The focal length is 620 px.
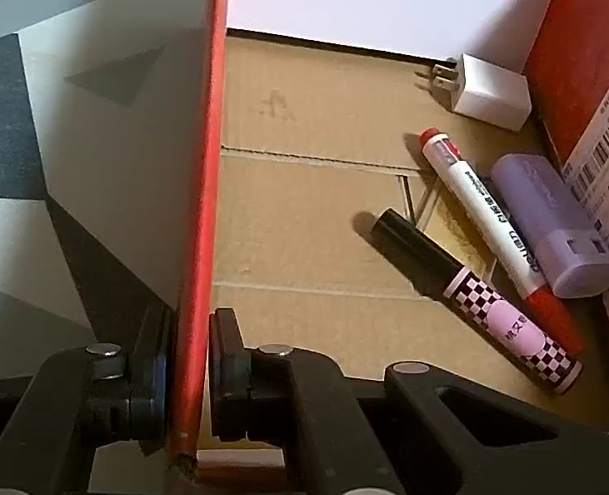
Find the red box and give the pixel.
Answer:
[200,196]

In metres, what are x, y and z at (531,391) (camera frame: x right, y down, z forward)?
(0.108, 0.069, 0.274)

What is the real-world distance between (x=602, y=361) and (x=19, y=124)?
0.331 metres

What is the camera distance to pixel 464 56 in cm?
37.2

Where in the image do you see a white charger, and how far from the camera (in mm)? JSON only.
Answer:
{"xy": [487, 87], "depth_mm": 360}

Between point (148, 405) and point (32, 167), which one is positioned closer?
point (148, 405)

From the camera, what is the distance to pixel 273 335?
262mm

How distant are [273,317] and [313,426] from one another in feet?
0.614

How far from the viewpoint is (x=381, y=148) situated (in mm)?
340

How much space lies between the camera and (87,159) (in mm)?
296

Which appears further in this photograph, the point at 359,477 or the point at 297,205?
the point at 297,205

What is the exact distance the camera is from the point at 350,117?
0.348 m

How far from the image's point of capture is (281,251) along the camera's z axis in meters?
0.287

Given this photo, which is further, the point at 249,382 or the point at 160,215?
the point at 160,215

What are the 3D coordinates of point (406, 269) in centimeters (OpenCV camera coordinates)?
(4.9, 1.1, 29.6)

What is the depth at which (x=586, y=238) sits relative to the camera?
29.7 centimetres

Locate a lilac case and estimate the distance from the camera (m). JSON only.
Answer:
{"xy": [554, 225], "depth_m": 0.302}

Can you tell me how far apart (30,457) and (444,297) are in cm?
24.6

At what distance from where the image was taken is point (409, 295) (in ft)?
0.945

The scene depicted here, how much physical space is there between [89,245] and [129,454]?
0.342ft
